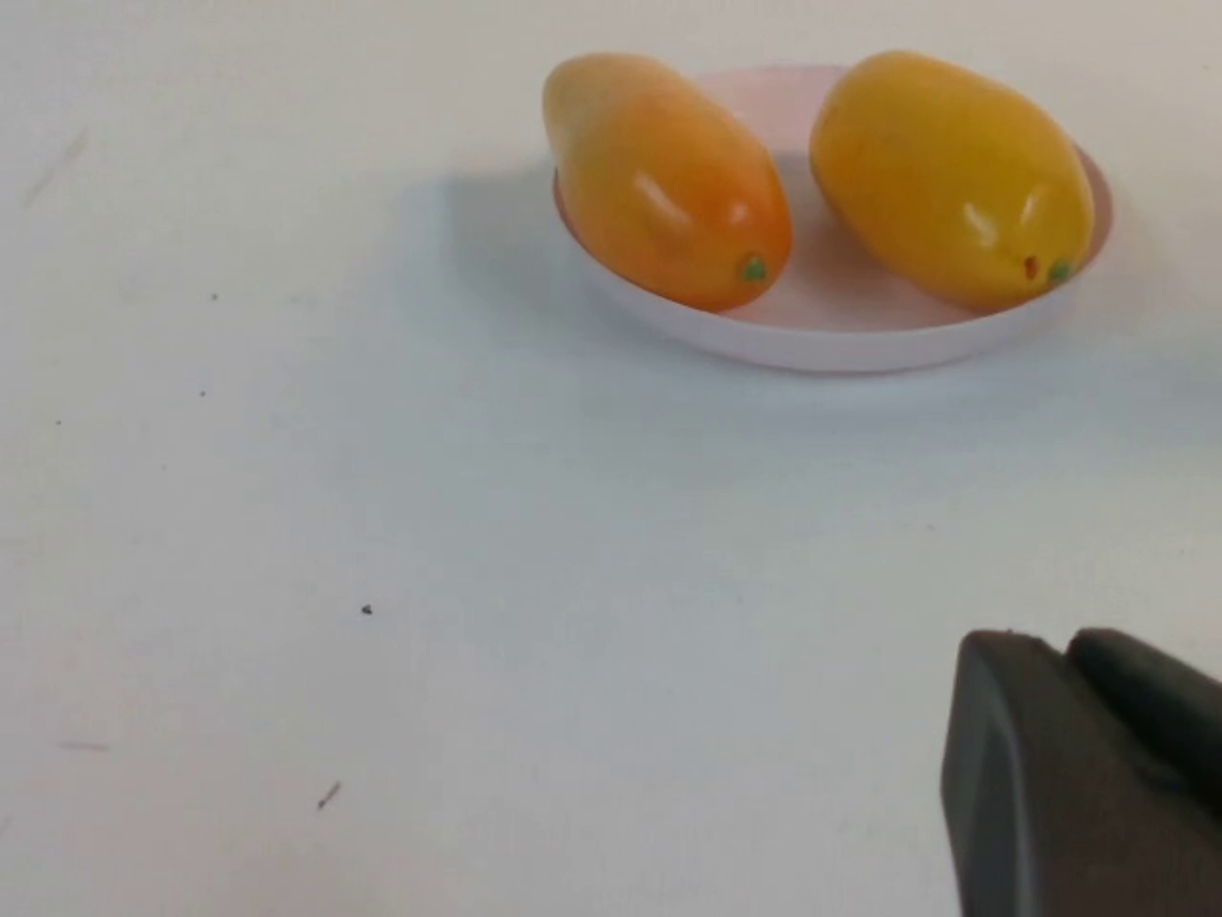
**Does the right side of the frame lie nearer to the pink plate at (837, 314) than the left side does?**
Yes

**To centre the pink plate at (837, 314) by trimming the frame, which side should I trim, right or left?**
Left

